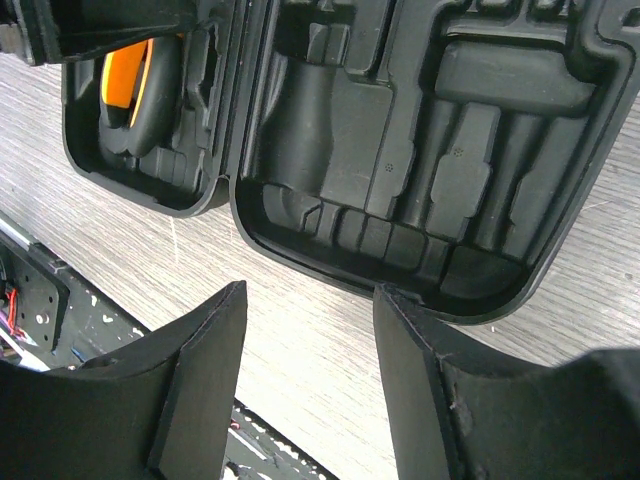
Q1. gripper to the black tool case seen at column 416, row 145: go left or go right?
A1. Right.

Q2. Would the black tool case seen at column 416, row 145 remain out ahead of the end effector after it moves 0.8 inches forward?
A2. Yes.

